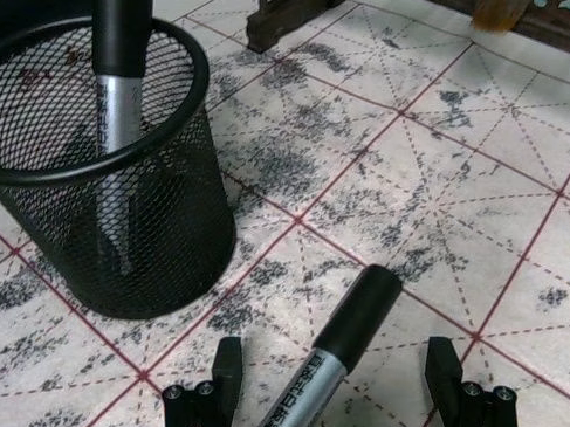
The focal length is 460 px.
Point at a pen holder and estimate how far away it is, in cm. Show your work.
Position in the image: (20, 132)
Edges: (60, 22), (108, 315)
Span in pixels = √((108 - 60)² + (315 - 22)²) = 297 px
Real span ≈ 12.5 cm
Depth = focal length × real span / span in pixels = 460 × 12.5 / 297 = 19.4 cm
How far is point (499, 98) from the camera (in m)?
0.296
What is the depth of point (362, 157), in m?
0.265
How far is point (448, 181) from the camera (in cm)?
25.3
